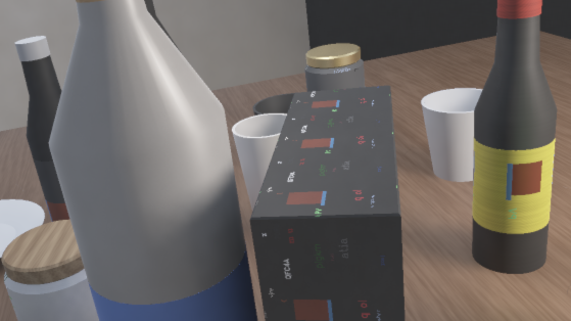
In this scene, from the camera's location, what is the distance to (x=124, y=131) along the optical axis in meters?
0.261

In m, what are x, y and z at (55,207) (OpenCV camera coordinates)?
(-0.239, 0.048, 0.618)

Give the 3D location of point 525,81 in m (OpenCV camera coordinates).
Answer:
(0.180, -0.059, 0.487)

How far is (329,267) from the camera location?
0.246 m

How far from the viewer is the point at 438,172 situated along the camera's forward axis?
0.721 metres

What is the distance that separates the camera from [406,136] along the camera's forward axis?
2.778 feet

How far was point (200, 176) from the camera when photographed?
28.0 cm

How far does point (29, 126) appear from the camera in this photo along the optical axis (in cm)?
59.2

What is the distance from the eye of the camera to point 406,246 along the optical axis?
60.0 cm

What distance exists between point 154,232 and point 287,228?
7.0 centimetres

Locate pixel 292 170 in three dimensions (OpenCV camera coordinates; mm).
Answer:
(3, 4, 279)

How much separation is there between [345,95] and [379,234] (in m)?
0.145

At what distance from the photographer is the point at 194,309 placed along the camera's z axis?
0.977ft

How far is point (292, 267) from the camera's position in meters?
0.249
